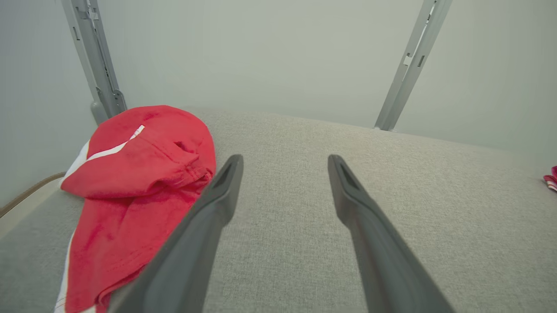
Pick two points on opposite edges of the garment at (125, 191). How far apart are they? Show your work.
Actual size ~ 23.8 cm
Edge pixels: (64, 273), (186, 112)
Size in pixels = sqrt((186 - 64)**2 + (273 - 112)**2) = 202 px
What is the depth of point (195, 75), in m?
0.733
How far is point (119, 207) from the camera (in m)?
0.217
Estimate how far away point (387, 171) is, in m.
0.327
